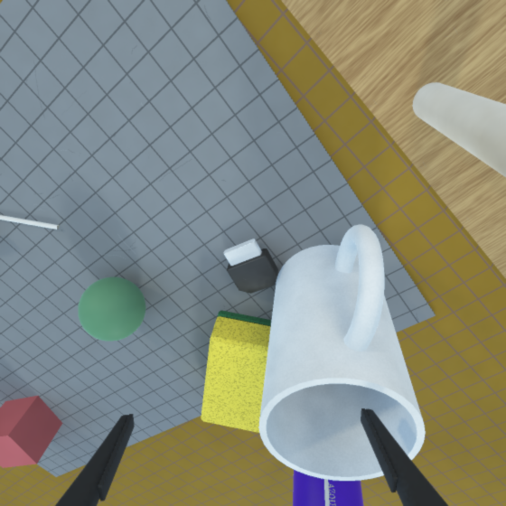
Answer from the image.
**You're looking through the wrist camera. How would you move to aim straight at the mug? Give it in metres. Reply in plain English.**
Move the gripper 0.03 metres right and 0.02 metres up.

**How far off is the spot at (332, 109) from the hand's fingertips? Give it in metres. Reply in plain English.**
I'd put it at 0.15 metres.

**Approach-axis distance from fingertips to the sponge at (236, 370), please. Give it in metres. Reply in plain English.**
0.10 metres from the fingertips.

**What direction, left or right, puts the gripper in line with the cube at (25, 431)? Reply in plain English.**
Hmm, left.

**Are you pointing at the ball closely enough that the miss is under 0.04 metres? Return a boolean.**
false

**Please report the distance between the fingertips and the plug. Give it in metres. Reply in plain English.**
approx 0.10 metres

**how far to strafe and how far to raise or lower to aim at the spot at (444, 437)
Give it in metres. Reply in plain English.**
It needs 0.16 metres right and 0.13 metres down.

